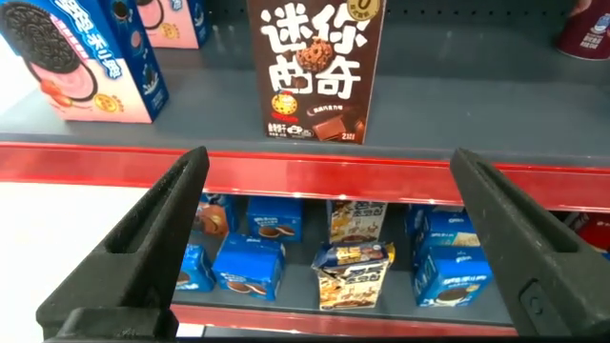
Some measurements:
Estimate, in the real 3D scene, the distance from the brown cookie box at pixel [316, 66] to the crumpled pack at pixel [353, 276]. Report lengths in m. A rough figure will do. 0.35 m.
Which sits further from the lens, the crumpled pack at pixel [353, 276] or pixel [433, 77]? The crumpled pack at pixel [353, 276].
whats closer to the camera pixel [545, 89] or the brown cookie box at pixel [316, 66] The brown cookie box at pixel [316, 66].
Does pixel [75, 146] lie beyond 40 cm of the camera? No.
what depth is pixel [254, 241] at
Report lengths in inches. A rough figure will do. 22 in.
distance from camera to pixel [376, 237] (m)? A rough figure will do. 0.62 m.
